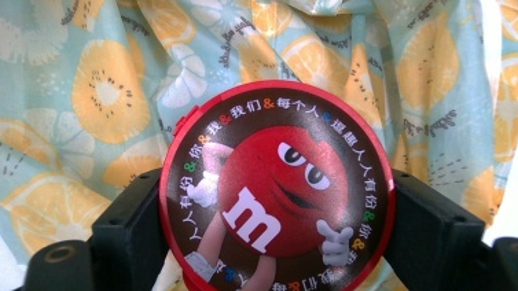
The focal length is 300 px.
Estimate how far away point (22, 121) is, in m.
0.13
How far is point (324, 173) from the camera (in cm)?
8.1
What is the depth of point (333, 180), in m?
0.08
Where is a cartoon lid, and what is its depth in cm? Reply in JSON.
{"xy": [278, 187], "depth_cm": 8.1}
